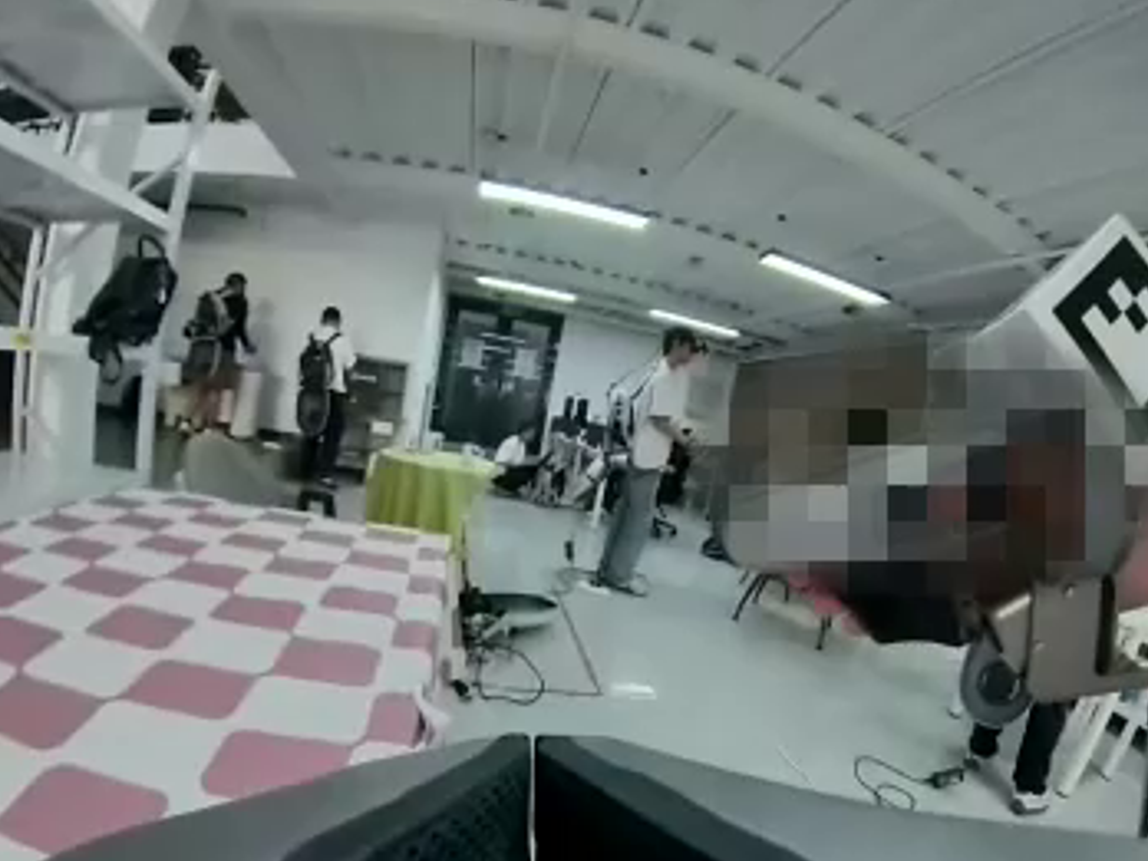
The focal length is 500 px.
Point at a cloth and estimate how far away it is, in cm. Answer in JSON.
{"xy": [417, 493], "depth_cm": 205.7}
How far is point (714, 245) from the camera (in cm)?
409.8
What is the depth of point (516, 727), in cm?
156.1
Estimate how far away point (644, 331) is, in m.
5.169
